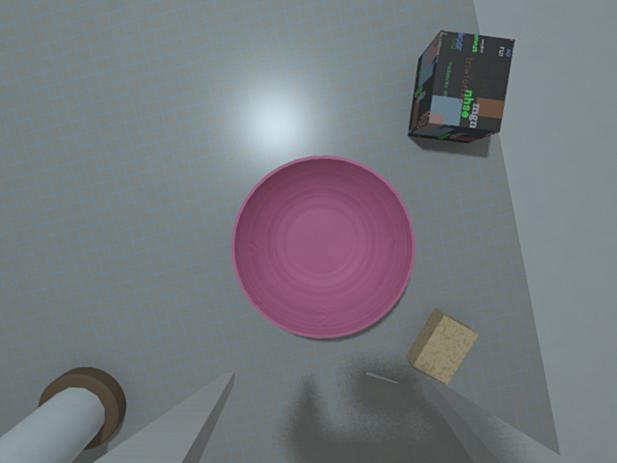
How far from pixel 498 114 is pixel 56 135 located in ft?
1.482

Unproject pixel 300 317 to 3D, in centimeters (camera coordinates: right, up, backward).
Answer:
(-0.8, -8.8, -36.3)

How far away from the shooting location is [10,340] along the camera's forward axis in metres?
0.405

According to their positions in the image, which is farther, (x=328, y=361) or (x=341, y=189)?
(x=328, y=361)

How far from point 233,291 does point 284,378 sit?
11.8cm

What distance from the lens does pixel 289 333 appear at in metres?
0.405

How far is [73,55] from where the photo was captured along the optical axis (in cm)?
37.7

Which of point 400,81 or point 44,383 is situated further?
point 44,383

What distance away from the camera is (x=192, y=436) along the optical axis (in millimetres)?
90

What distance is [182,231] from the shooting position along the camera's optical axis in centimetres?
39.4

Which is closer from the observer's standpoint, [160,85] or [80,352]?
[160,85]

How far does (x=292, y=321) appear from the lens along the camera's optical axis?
1.167 ft

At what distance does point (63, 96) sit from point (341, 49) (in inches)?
11.94

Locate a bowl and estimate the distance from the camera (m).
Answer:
(323, 246), 0.392 m

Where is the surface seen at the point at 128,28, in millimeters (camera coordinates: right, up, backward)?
(-192, 215, -375)

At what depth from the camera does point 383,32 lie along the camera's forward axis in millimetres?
376

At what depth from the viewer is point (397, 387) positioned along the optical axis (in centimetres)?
41.2

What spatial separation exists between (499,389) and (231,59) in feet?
1.575

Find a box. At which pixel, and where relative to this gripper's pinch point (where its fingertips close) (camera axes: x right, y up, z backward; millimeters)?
(441, 345), offset (134, -65, -241)
